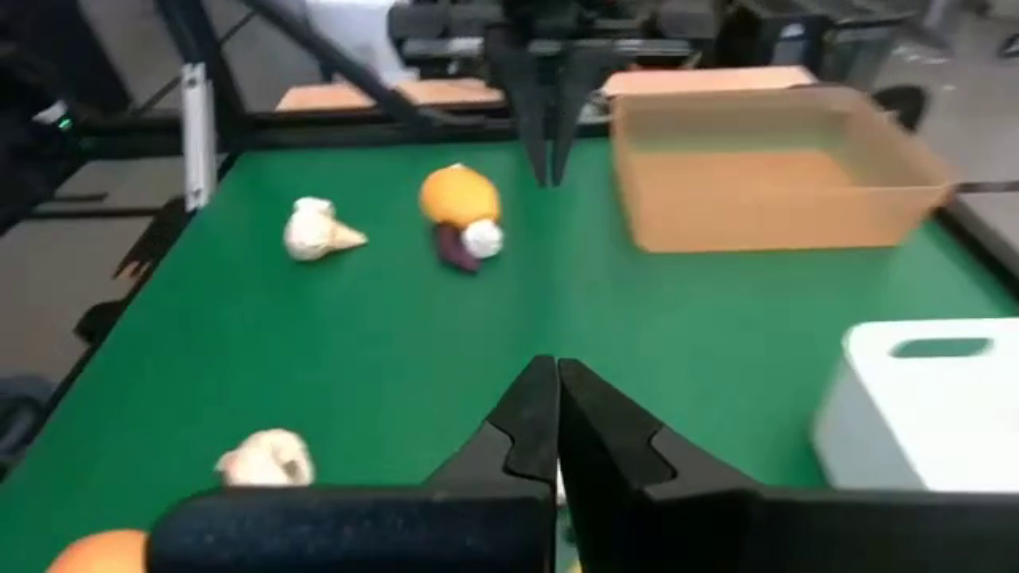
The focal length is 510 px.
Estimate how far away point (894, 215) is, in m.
0.419
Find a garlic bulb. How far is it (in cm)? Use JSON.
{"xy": [316, 236], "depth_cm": 45.1}
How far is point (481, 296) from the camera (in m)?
0.424
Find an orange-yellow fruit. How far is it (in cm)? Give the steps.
Location: (457, 191)
Edge pixels: (422, 205), (494, 188)
Apparent span = √((494 − 422)² + (205 − 188)²) = 74 px
Physical span ≈ 6.7 cm
Distance from the camera = focal length × physical span / apparent span = 510 × 6.7 / 74 = 46.2 cm
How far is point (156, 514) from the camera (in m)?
0.302
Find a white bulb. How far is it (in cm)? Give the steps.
Location: (483, 233)
Edge pixels: (462, 239), (502, 239)
Apparent span = 502 − 462 = 40 px
Physical span ≈ 3.4 cm
Distance from the camera = focal length × physical span / apparent span = 510 × 3.4 / 40 = 43.4 cm
